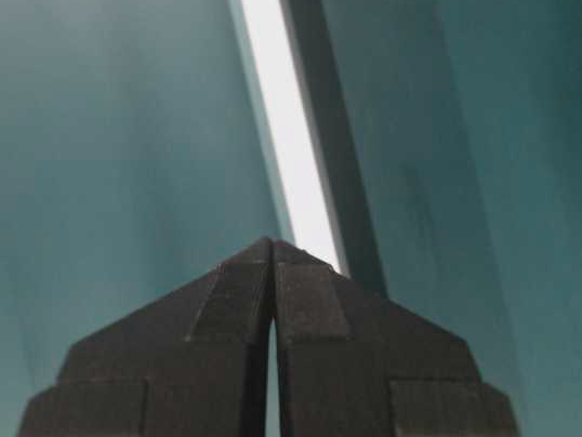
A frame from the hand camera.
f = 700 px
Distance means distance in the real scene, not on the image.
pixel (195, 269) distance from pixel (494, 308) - 14.0 centimeters
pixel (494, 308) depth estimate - 32.0 centimeters
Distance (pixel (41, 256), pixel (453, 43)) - 22.3 centimeters
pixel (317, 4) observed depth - 32.7 centimeters
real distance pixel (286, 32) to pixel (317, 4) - 1.9 centimeters
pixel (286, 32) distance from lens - 32.9 centimeters
